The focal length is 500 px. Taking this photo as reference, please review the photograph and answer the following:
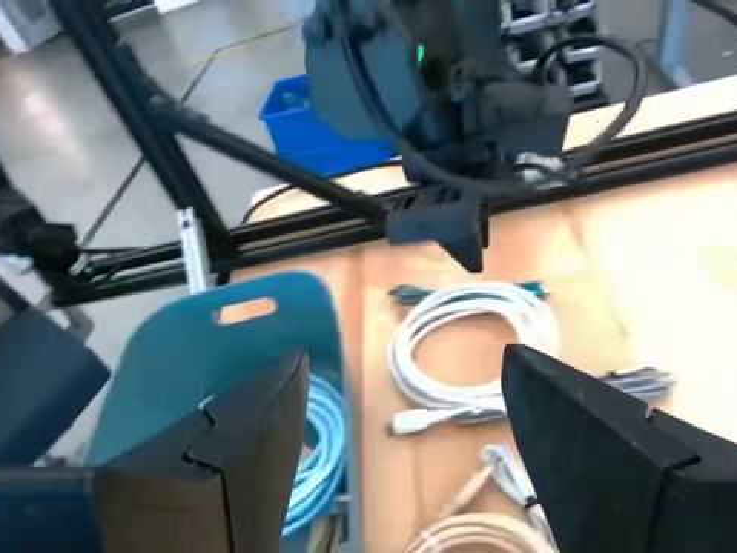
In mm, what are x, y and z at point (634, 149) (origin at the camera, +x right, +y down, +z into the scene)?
(315, -150, 593)

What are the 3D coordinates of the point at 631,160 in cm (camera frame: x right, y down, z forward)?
(30.6, -13.5, 58.3)

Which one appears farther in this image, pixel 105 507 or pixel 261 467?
pixel 261 467

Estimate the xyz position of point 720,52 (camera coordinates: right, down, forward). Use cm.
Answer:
(152.6, -96.8, 217.9)

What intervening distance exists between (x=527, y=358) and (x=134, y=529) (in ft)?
0.249

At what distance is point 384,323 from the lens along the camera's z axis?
0.521 metres

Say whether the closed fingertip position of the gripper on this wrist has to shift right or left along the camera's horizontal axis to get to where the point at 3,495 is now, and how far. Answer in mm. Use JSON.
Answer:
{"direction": "left", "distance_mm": 34}

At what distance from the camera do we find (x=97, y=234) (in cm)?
255.3

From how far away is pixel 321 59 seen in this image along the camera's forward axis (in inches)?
9.85

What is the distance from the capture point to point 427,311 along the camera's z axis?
1.672 ft

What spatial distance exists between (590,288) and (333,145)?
1793mm

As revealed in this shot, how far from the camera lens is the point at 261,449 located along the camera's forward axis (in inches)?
2.81

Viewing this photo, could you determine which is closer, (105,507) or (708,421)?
(105,507)

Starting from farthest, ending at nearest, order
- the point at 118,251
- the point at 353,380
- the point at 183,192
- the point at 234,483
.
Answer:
the point at 118,251, the point at 183,192, the point at 353,380, the point at 234,483

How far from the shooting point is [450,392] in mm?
426

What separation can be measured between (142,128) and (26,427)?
2.640 feet

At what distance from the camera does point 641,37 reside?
7.984 feet

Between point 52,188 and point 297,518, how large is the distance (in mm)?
3414

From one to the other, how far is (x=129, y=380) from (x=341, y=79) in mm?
300

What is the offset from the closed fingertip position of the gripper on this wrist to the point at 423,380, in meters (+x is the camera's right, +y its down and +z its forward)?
(0.040, 0.073, 0.334)

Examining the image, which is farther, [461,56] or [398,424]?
[398,424]

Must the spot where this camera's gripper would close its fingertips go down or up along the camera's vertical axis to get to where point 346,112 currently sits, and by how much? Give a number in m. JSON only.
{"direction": "up", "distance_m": 0.105}

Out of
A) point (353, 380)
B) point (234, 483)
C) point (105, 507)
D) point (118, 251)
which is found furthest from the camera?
point (118, 251)

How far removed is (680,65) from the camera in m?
2.190

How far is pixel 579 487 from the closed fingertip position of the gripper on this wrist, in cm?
4.3

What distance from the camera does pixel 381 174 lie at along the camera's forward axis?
28.46 inches

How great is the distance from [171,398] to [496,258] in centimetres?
35.9
